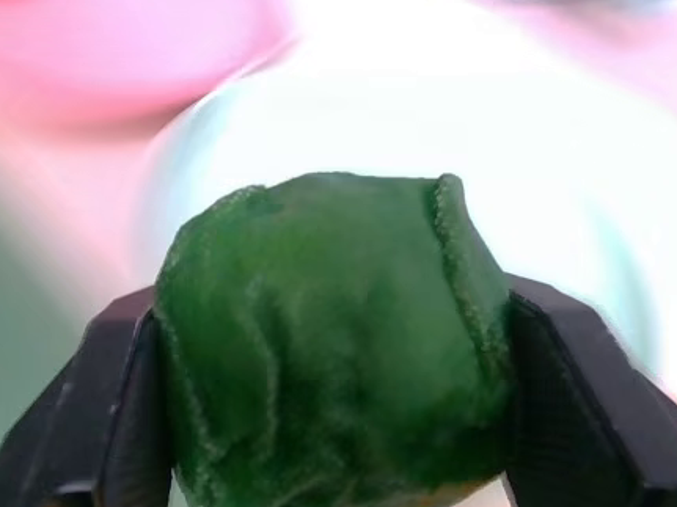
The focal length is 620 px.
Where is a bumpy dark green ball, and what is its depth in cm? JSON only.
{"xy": [332, 305], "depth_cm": 7.1}
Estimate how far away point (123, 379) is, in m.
0.067
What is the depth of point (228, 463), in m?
0.073
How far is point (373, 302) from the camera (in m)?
0.072
